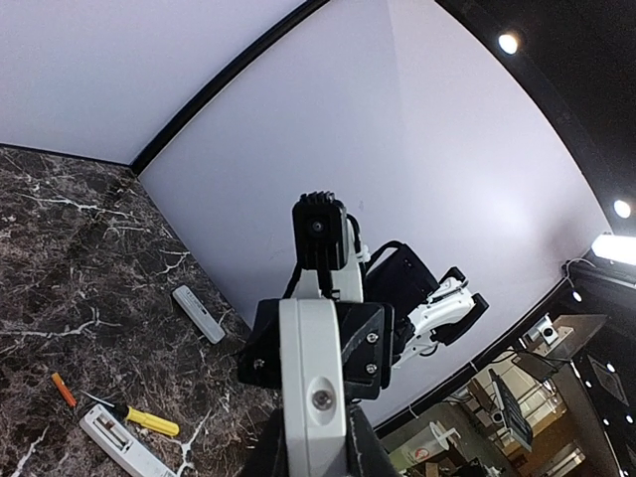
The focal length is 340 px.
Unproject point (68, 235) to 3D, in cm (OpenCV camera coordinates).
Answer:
(-40.3, -0.8, 47.2)

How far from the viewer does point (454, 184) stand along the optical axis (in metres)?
0.773

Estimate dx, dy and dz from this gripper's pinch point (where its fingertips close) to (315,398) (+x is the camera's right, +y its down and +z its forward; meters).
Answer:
(-0.001, -0.014, -0.014)

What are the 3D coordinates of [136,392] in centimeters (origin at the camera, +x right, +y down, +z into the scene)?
(-23.6, 20.8, 39.3)

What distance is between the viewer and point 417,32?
0.758m

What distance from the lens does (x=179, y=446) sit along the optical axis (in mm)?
383

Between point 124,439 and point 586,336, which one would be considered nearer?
point 124,439

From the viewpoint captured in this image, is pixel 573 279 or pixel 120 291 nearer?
pixel 120 291

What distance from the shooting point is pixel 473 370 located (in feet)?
2.557

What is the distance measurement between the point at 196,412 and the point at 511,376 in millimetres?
845

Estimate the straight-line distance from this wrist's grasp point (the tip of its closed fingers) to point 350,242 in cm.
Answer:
16.6

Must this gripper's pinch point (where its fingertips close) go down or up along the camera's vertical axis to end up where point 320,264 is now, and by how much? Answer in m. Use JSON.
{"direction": "up", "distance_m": 0.036}

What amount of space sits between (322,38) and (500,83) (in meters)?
0.487

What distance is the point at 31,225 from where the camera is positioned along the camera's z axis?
40.5 centimetres

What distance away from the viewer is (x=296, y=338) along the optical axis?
3.36 inches

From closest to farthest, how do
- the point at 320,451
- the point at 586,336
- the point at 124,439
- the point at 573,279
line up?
the point at 320,451 < the point at 124,439 < the point at 586,336 < the point at 573,279

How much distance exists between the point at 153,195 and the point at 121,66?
16.71 inches

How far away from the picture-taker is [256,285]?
2.858 ft

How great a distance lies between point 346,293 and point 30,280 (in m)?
0.417

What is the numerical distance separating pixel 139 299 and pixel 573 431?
269.13 inches

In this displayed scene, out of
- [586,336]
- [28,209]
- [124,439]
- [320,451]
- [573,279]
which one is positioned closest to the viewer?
[320,451]

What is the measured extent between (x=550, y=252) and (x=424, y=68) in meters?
0.578

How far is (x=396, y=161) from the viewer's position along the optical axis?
79.5cm

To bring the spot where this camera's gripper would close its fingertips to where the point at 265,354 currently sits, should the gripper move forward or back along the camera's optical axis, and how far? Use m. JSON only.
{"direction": "forward", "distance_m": 0.088}

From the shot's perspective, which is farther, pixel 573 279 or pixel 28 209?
pixel 573 279

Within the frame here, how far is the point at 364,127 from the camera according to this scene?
802 mm

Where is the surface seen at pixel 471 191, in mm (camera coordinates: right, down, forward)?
(396, -119, 766)
